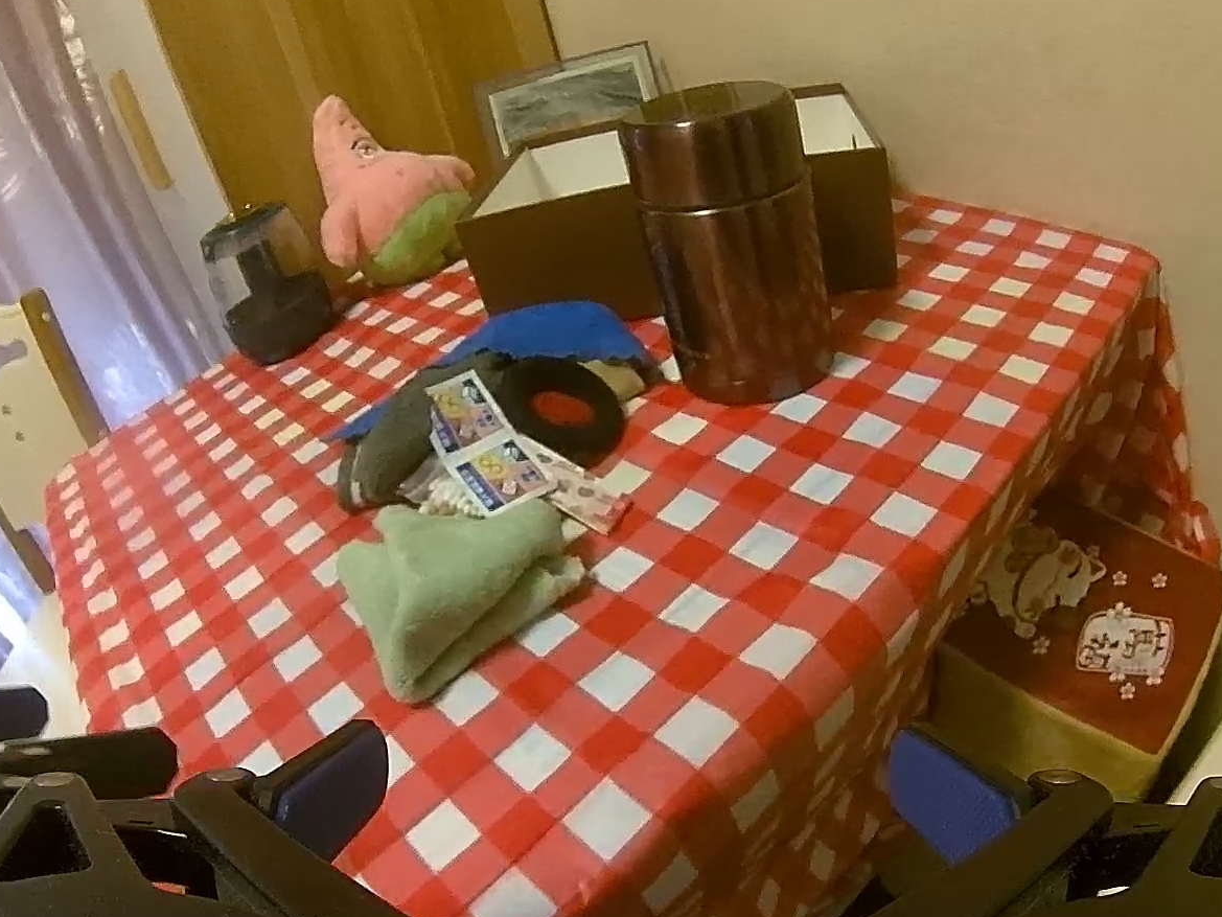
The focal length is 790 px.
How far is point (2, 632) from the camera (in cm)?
135.6
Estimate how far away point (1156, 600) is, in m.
0.581
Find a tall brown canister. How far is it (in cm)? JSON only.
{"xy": [718, 169], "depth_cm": 40.1}
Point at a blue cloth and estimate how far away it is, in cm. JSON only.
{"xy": [578, 329], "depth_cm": 53.0}
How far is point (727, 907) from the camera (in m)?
0.452
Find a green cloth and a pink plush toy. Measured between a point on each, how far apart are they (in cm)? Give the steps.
Green cloth: pixel (439, 590), depth ≈ 36.7 cm
Pink plush toy: pixel (392, 207), depth ≈ 75.9 cm
Offset across the image ≈ 41.5 cm
Depth offset = 75.9 - 36.7 = 39.2 cm
Total distance = sqrt(offset across the image^2 + depth offset^2) = sqrt(41.5^2 + 39.2^2) = 57.1 cm
